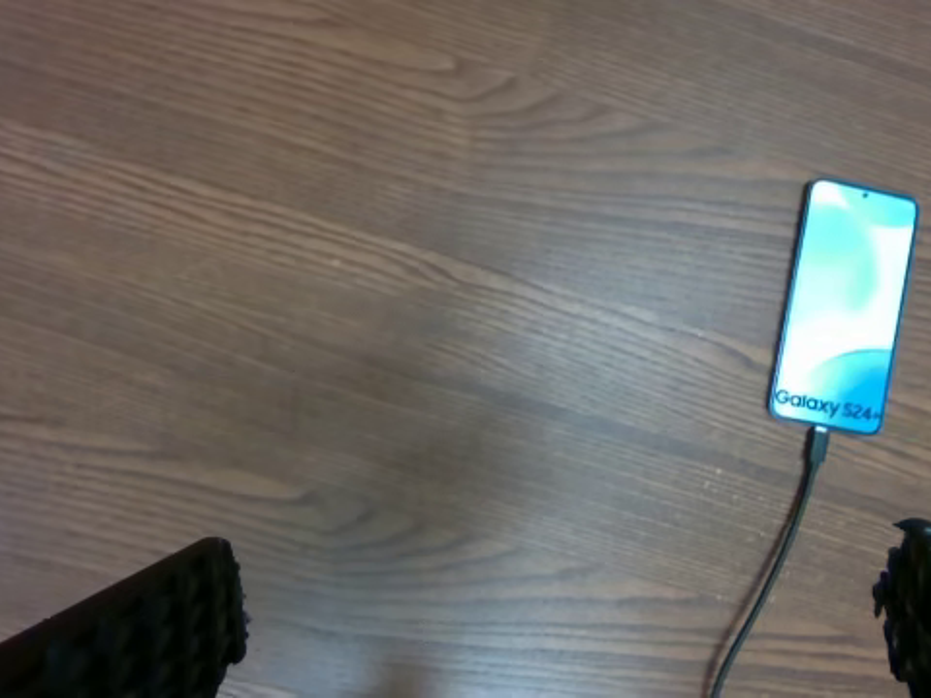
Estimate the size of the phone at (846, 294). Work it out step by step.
Actual span ~ 15.6 cm
Opposite edges: (823, 424), (866, 186)
Span in the image = sqrt((866 - 823)**2 + (424 - 186)**2) = 242 px
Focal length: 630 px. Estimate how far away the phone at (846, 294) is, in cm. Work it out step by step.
Distance = focal length * actual span / span in the image = 630 * 15.6 / 242 = 40.6 cm
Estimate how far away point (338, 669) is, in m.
0.385
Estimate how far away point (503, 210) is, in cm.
39.5
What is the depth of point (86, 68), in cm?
37.8
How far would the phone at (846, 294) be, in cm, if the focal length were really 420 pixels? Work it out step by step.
Distance = focal length * actual span / span in the image = 420 * 15.6 / 242 = 27.1 cm
